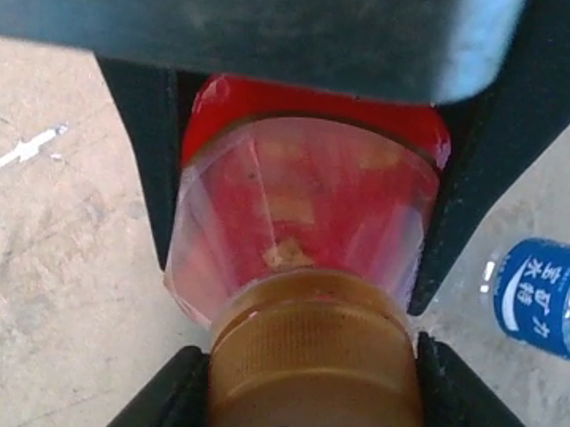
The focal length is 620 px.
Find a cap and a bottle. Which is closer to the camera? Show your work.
Cap: pixel (315, 407), depth ≈ 7.9 cm
Bottle: pixel (562, 299), depth ≈ 33.2 cm
Comparison: 7.9 < 33.2
Closer: cap
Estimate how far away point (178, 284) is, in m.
0.122
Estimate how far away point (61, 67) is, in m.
0.288
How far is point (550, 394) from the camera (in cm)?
53.7
